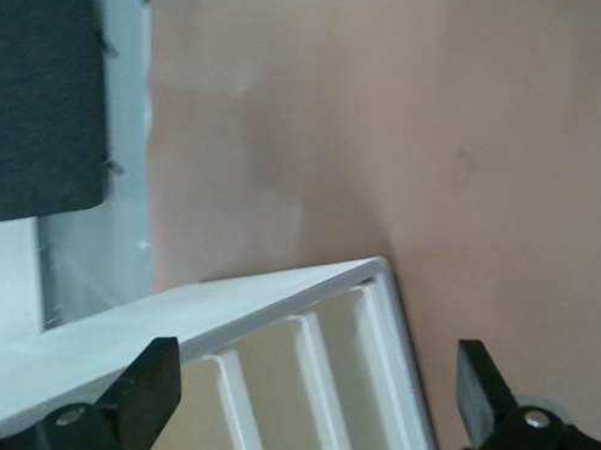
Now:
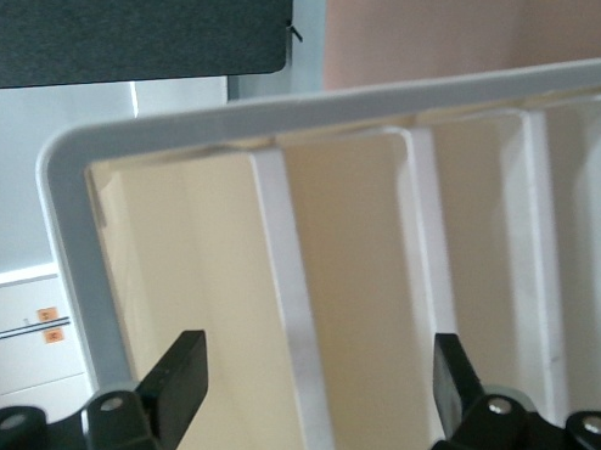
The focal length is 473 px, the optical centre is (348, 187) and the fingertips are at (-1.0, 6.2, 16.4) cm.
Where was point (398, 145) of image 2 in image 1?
[213, 367]
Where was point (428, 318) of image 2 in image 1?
out of view
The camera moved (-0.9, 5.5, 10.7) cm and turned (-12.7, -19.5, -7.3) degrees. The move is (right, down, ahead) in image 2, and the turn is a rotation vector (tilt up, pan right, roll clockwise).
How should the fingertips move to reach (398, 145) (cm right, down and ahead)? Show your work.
In image 1: (213, 367)
Lens distortion: small
Without the rotation = (213, 367) rotated by (12.7, 19.5, 7.3) degrees = (367, 242)
Parallax in y = 242 - 145 = 97 px
Pixels from centre = 242 - 187 = 55 px
Depth = (focal length * move down - pixels from centre * move ahead) / parallax = (473 * 5.5 - 55 * 10.7) / 97 = (2601.5 - 588.5) / 97 = 2013 / 97 = 20.8 cm
Right of the camera = (x - centre x) * depth / focal length = (398 - 348) * 20.8 / 473 = 2.2 cm
Down from the camera = (y - centre y) * depth / focal length = (145 - 187) * 20.8 / 473 = -1.8 cm
Offset = (right, down, depth) - fingertips = (2.2, -1.8, 20.8) - (-1.0, 6.2, 16.4) = (3.2, -8.0, 4.4) cm
Between the fingers? no
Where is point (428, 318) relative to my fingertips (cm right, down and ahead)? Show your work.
In image 1: out of view, so can't triangulate
Depth by eye ≈ 21.6 cm
Right of the camera = (x - centre x) * depth / focal length = (428 - 348) * 21.6 / 473 = 3.7 cm
Down from the camera = (y - centre y) * depth / focal length = (318 - 187) * 21.6 / 473 = 6.0 cm
Offset = (right, down, depth) - fingertips = (3.7, 6.0, 21.6) - (-1.0, 6.2, 16.4) = (4.7, -0.2, 5.2) cm
Between the fingers? no
